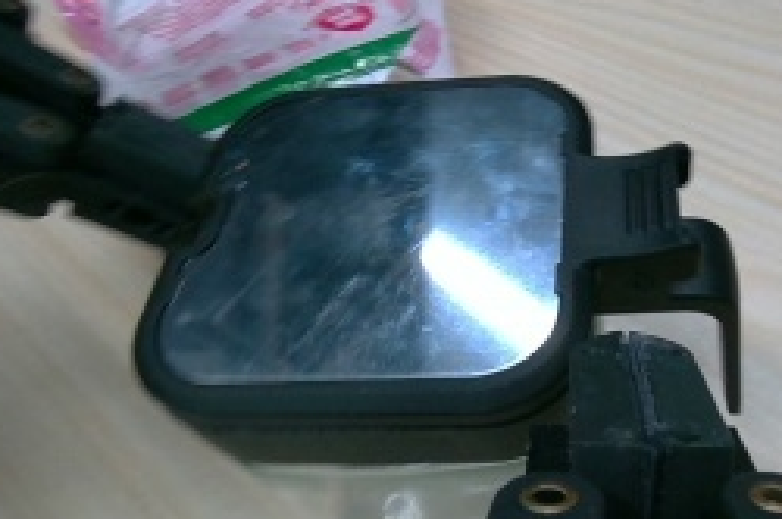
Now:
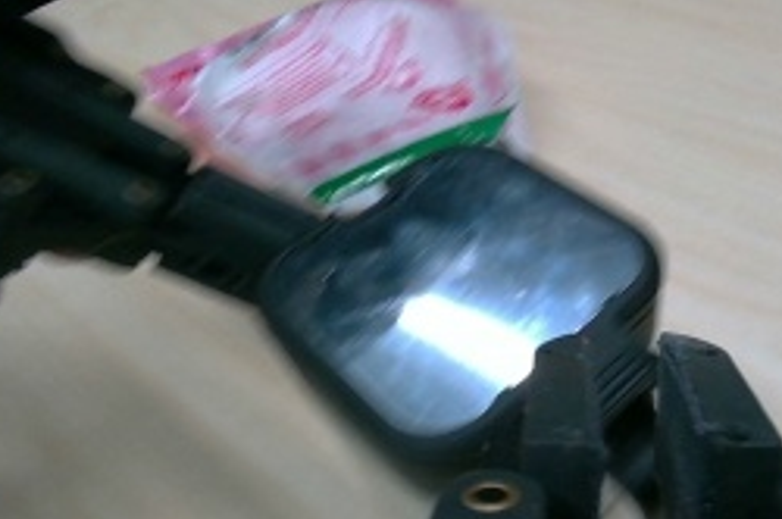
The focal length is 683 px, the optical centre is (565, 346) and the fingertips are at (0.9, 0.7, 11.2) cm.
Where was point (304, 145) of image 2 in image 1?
[193, 69]
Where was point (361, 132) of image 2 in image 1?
[250, 55]
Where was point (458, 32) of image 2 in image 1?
out of view
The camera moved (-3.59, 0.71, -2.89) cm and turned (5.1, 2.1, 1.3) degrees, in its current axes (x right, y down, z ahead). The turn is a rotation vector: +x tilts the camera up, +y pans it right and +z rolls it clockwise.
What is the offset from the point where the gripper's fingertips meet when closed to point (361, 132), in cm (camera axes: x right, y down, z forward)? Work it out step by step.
In image 1: (250, 55)
Lens distortion: small
Without the rotation = (250, 55) rotated by (-5.1, -2.1, -1.3) degrees = (224, 127)
Disparity in x = 224 - 361 = -137 px
Pixels from centre = 224 - 565 = -341 px
Depth = (focal length * move right - pixels from centre * move ahead) / disparity = (683 * (-3.59) - (-341) * (-2.89)) / (-137) = (-2451.97 - 985.49) / (-137) = -3437.46 / (-137) = 25.1 cm
Right of the camera = (x - centre x) * depth / focal length = (361 - 565) * 25.1 / 683 = -7.5 cm
Down from the camera = (y - centre y) * depth / focal length = (132 - 346) * 25.1 / 683 = -7.9 cm
Offset = (right, down, depth) - fingertips = (-7.5, -7.9, 25.1) - (0.9, 0.7, 11.2) = (-8.4, -8.6, 13.9) cm
Is that point where the fingertips would close? no
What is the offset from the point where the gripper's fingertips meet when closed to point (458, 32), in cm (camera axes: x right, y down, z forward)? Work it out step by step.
In image 1: out of view, so can't triangulate
Depth: about 27.6 cm
Right of the camera = (x - centre x) * depth / focal length = (458 - 565) * 27.6 / 683 = -4.3 cm
Down from the camera = (y - centre y) * depth / focal length = (32 - 346) * 27.6 / 683 = -12.7 cm
Offset = (right, down, depth) - fingertips = (-4.3, -12.7, 27.6) - (0.9, 0.7, 11.2) = (-5.2, -13.4, 16.4) cm
Is that point where the fingertips would close? no
